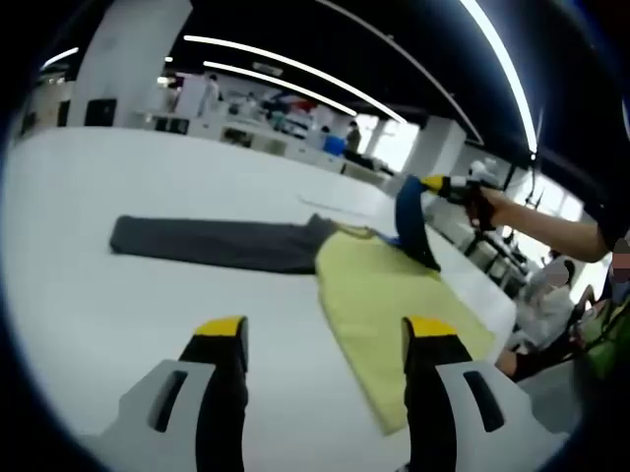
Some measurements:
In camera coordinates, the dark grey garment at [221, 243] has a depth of 0.27 metres.
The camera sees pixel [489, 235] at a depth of 0.80 metres.
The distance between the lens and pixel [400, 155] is 5.10 metres.
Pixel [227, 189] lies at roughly 0.45 metres from the camera.
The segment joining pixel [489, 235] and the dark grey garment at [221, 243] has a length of 1.10 metres.
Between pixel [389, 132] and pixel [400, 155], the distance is 0.96 metres.
